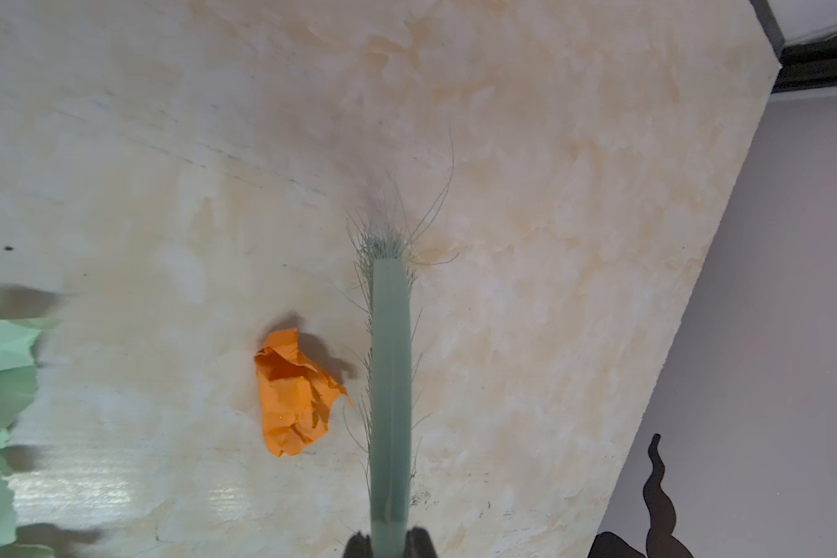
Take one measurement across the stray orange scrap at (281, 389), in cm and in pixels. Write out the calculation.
Real size ~ 5.3 cm
Endpoints: (254, 356), (321, 437)
Apparent size = sqrt((321 - 254)**2 + (437 - 356)**2) = 105 px
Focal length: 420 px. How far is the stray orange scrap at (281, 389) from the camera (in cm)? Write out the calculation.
Depth = focal length * real size / apparent size = 420 * 5.3 / 105 = 21.2 cm
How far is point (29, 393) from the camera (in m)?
0.157
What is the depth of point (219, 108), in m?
0.167
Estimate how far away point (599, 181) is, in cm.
29.3
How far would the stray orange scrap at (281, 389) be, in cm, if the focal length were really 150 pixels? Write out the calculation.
Depth = focal length * real size / apparent size = 150 * 5.3 / 105 = 7.6 cm
